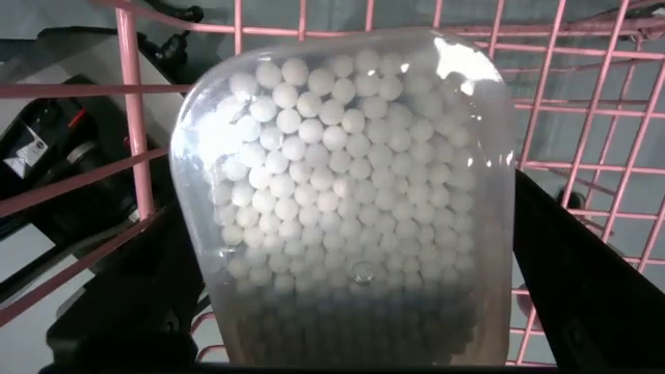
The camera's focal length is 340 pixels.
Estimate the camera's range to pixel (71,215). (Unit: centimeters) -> 63.4 cm
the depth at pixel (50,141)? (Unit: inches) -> 24.6 in
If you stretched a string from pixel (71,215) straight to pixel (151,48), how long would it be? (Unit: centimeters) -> 34.5 cm
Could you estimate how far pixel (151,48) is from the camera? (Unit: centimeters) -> 56.7 cm
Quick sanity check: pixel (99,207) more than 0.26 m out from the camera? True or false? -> True
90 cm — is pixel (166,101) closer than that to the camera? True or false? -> True
